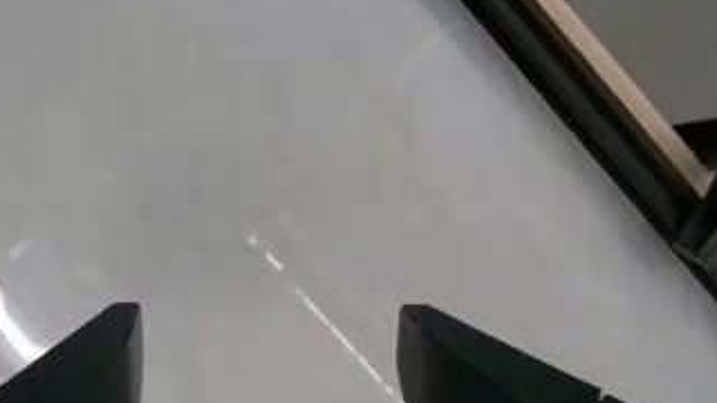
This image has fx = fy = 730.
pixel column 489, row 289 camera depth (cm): 39.0
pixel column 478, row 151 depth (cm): 39.1
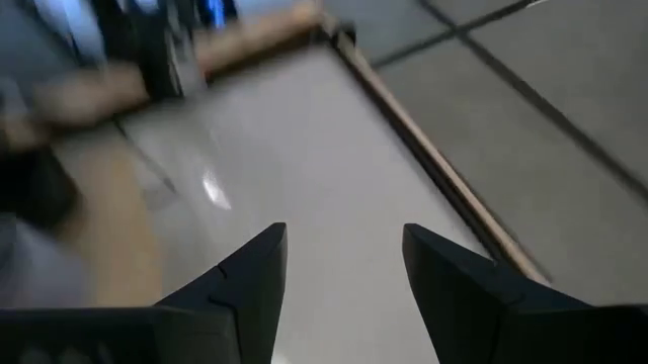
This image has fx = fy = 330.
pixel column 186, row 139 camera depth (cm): 62.2
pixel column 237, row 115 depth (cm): 64.1
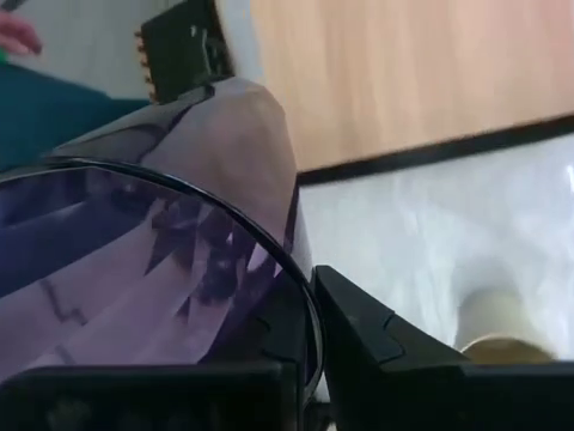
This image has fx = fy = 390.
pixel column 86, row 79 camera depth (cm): 161.0
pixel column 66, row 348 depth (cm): 12.9
